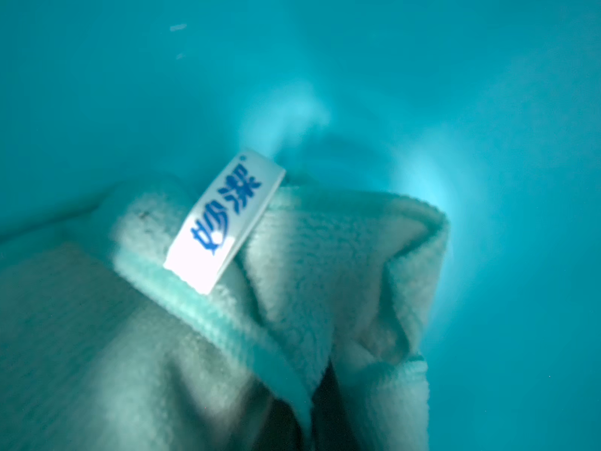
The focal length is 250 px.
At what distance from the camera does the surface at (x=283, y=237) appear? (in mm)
77
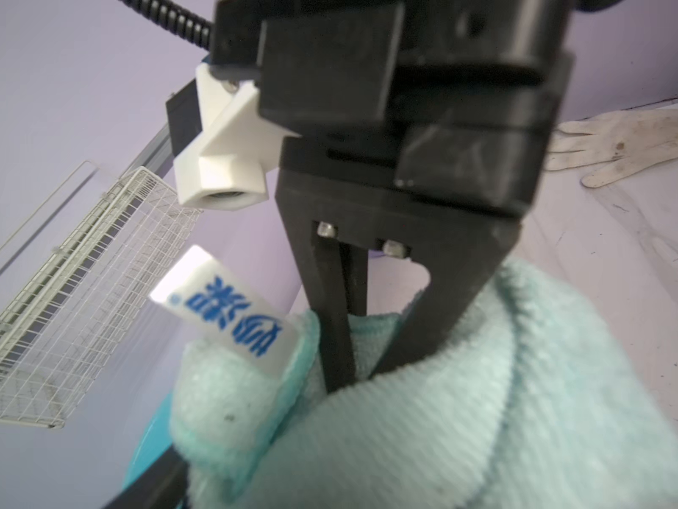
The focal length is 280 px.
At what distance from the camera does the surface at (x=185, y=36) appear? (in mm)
110
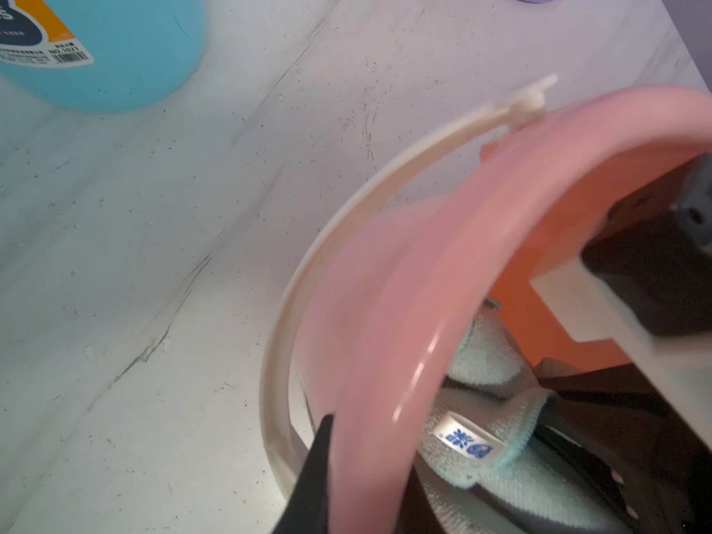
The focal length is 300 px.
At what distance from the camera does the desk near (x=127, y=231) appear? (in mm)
259
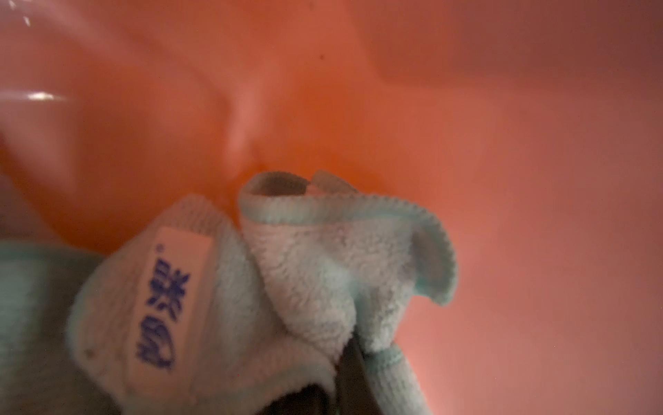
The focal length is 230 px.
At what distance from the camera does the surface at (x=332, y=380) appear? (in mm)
63
